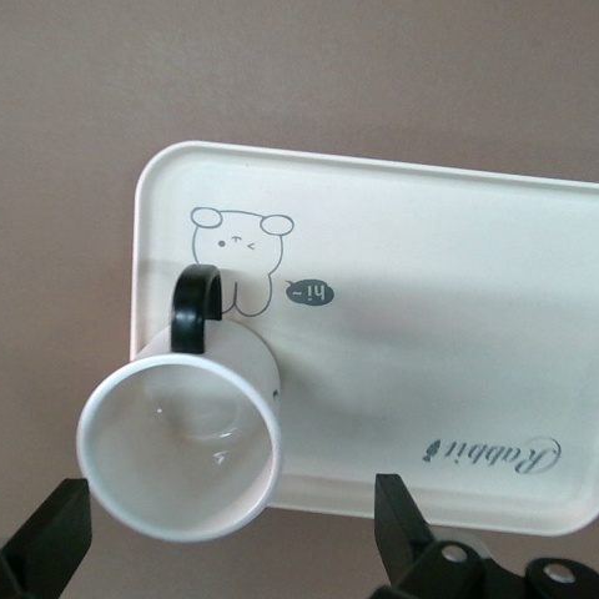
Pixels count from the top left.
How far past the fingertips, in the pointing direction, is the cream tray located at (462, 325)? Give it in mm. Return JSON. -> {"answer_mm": 130}
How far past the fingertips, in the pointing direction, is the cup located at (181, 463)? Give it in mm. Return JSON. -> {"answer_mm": 112}
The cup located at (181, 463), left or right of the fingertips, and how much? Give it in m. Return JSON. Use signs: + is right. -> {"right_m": -0.039}
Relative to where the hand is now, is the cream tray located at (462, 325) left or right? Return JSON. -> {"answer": "right"}
